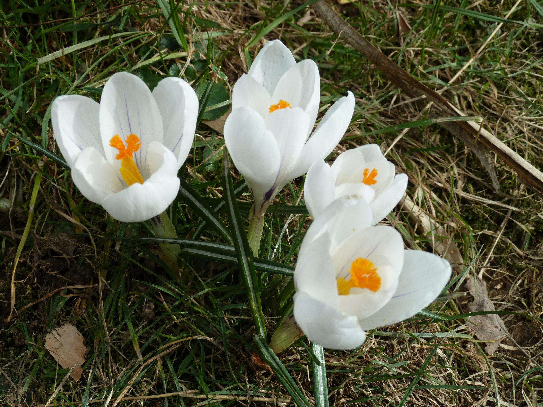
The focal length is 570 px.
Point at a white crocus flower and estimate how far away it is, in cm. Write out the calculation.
Position in the image: (279, 122)
Opposite edges: (260, 215), (291, 52)
Span in the image = √((291 − 260)² + (215 − 52)²) = 166 px
Real span ≈ 4.9 cm
Distance from the camera = focal length × real span / span in the image = 570 × 4.9 / 166 = 16.8 cm
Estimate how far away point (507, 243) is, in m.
0.27
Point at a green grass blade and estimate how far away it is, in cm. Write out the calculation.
Position in the image: (242, 248)
Opposite edges: (224, 149), (263, 336)
Span in the image = √((263 − 224)² + (336 − 149)²) = 191 px
Real span ≈ 5.6 cm
Distance from the camera = focal length × real span / span in the image = 570 × 5.6 / 191 = 16.7 cm
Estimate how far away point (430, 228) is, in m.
0.26
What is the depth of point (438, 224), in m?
0.26
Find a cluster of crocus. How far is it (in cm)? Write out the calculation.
Position in the image: (266, 159)
Opposite edges: (60, 97), (445, 281)
Span in the image = √((445 − 60)² + (281 − 97)²) = 427 px
Real span ≈ 12.3 cm
Distance from the camera = focal length × real span / span in the image = 570 × 12.3 / 427 = 16.4 cm
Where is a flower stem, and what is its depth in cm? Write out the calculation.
Position in the image: (166, 232)
Opposite edges: (158, 215), (176, 265)
Span in the image = √((176 − 158)² + (265 − 215)²) = 53 px
Real span ≈ 1.8 cm
Distance from the camera = focal length × real span / span in the image = 570 × 1.8 / 53 = 19.4 cm
